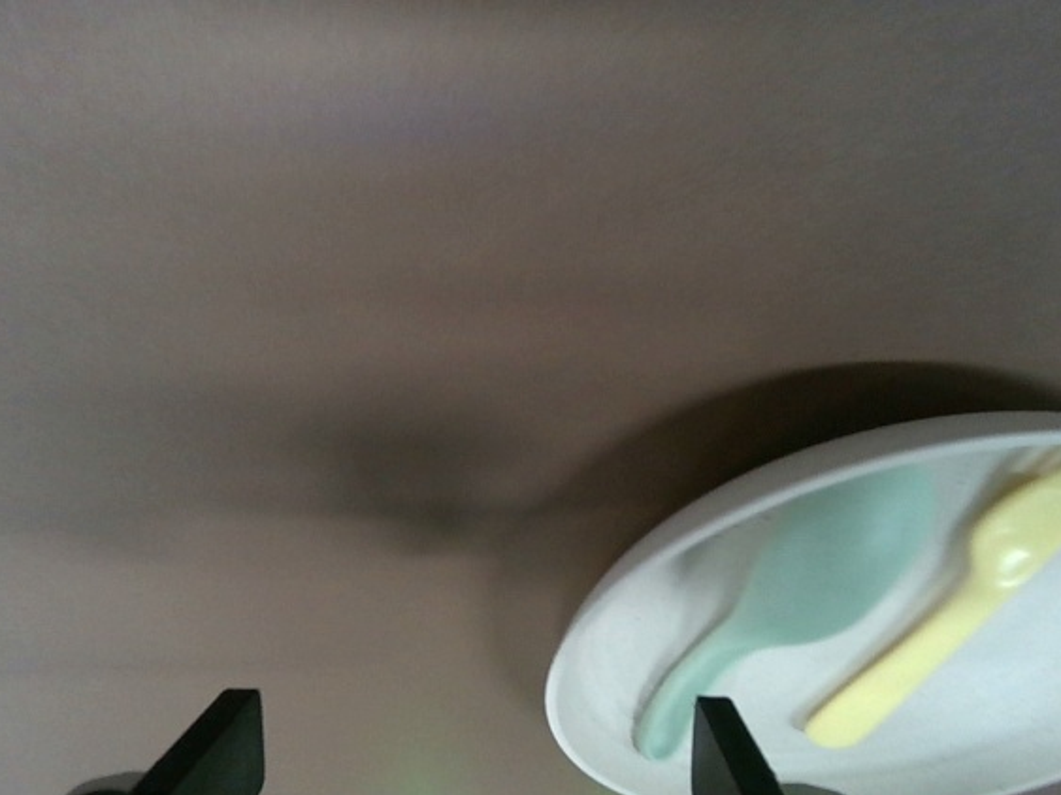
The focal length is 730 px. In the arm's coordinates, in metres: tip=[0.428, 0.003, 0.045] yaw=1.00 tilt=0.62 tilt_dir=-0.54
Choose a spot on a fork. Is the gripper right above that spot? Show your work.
Fork: pixel (1024, 528)
Spot straight below the gripper: (483, 558)
Offset right in the picture ≈ 0.142 m
Offset up in the picture ≈ 0.015 m
Picture right, in the arm's axes = (cos(yaw), sin(yaw)) = (cos(1.00), sin(1.00)) = (0.540, 0.841)
Picture up, in the arm's axes = (-sin(yaw), cos(yaw)) = (-0.841, 0.540)
Move = offset right · picture right + offset up · picture up = 0.142 · (0.540, 0.841) + 0.015 · (-0.841, 0.540) = (0.064, 0.128) m
New position = tip + move = (0.428, 0.003) + (0.064, 0.128) = (0.492, 0.131) m
Length of the move = √(0.064² + 0.128²) = 0.143 m
Lined up (within 0.02 m)? 0.143 ≥ 0.02, so no
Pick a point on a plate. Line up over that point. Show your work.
Plate: pixel (1020, 714)
Spot straight below the gripper: (483, 558)
Offset right in the picture ≈ 0.188 m
Offset up in the picture ≈ -0.088 m
Picture right, in the arm's axes = (cos(yaw), sin(yaw)) = (cos(1.00), sin(1.00)) = (0.540, 0.841)
Picture up, in the arm's axes = (-sin(yaw), cos(yaw)) = (-0.841, 0.540)
Move = offset right · picture right + offset up · picture up = 0.188 · (0.540, 0.841) + (-0.088) · (-0.841, 0.540) = (0.176, 0.111) m
New position = tip + move = (0.428, 0.003) + (0.176, 0.111) = (0.604, 0.114) m
Length of the move = √(0.176² + 0.111²) = 0.208 m
Already lined up (within 0.02 m)? 0.208 ≥ 0.02, so no
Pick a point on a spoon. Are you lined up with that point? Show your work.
Spoon: pixel (845, 541)
Spot straight below the gripper: (483, 558)
Offset right in the picture ≈ 0.089 m
Offset up in the picture ≈ 0.024 m
Picture right, in the arm's axes = (cos(yaw), sin(yaw)) = (cos(1.00), sin(1.00)) = (0.540, 0.841)
Picture up, in the arm's axes = (-sin(yaw), cos(yaw)) = (-0.841, 0.540)
Move = offset right · picture right + offset up · picture up = 0.089 · (0.540, 0.841) + 0.024 · (-0.841, 0.540) = (0.028, 0.088) m
New position = tip + move = (0.428, 0.003) + (0.028, 0.088) = (0.456, 0.091) m
Length of the move = √(0.028² + 0.088²) = 0.092 m
Lined up (within 0.02 m)? 0.092 ≥ 0.02, so no
